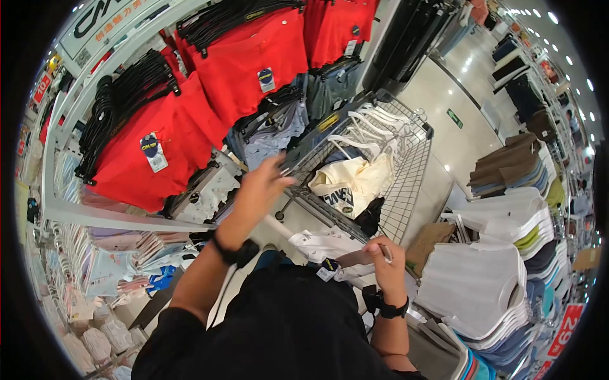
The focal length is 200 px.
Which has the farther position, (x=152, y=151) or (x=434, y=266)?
(x=434, y=266)

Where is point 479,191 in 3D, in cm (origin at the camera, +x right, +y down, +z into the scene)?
(147.4, 2.1, 124.2)

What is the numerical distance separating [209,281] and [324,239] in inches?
12.08

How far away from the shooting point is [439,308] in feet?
2.38

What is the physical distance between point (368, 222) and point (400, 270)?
56.9 cm

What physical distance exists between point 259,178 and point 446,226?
1.36m

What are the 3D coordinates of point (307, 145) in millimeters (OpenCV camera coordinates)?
(-29, -245, 1067)

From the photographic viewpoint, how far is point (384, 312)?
0.32 meters

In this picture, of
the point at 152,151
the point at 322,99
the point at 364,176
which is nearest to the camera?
the point at 152,151

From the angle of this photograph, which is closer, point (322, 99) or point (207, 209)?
point (207, 209)

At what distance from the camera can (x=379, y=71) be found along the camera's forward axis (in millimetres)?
1392

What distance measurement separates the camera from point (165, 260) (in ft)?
1.88

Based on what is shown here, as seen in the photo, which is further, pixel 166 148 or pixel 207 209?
pixel 207 209

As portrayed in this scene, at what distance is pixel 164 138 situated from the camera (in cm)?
29.2

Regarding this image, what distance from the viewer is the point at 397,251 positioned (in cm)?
30.0

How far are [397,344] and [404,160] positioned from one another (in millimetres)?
958

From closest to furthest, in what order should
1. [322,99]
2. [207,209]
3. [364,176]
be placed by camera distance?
[207,209], [322,99], [364,176]

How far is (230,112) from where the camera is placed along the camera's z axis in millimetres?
466

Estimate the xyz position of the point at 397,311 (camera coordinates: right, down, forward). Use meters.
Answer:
(0.164, 0.237, 0.295)

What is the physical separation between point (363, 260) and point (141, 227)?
78.3 cm

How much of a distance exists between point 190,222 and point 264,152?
0.43 m

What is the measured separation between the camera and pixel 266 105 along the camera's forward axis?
22.94 inches

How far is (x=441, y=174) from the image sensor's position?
1.58m
